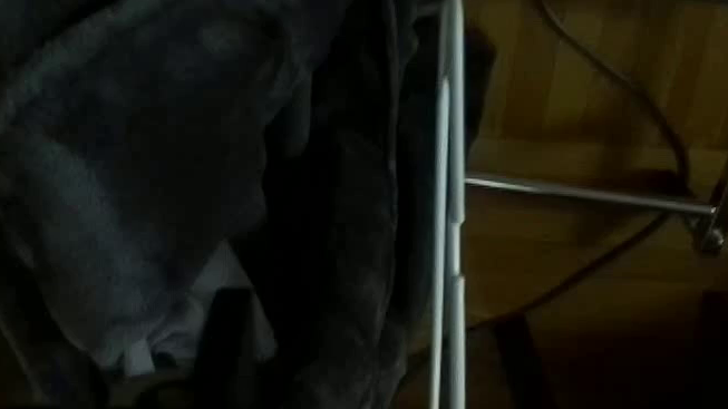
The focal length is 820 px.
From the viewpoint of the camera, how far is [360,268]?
0.541 metres

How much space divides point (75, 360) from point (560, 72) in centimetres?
83.1

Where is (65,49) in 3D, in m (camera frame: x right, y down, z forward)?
(-0.108, -0.056, 0.292)

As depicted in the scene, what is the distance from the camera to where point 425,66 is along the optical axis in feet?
3.236

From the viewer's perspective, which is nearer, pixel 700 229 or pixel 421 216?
pixel 421 216

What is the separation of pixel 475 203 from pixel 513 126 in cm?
11.6

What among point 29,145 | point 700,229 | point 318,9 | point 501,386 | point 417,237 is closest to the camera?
point 29,145

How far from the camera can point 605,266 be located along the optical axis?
3.848 ft

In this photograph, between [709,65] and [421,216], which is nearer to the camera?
[421,216]

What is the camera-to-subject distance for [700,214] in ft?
3.380

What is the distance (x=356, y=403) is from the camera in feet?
1.504

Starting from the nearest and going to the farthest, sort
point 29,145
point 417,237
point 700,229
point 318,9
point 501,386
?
point 29,145
point 318,9
point 417,237
point 700,229
point 501,386

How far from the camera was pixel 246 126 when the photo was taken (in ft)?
1.211

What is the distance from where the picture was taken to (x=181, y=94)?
0.328 m

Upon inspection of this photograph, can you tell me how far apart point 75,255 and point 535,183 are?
787 millimetres

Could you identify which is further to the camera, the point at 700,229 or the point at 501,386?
the point at 501,386

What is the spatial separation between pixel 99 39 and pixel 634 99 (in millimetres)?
894

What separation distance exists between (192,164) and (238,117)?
1.71 inches

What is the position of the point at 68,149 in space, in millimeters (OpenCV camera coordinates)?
(-106, -20, 289)

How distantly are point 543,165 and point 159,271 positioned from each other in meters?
0.870

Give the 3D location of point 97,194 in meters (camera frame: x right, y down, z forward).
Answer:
(-0.097, -0.004, 0.293)

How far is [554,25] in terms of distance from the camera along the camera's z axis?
1025mm

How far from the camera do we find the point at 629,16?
102.7cm
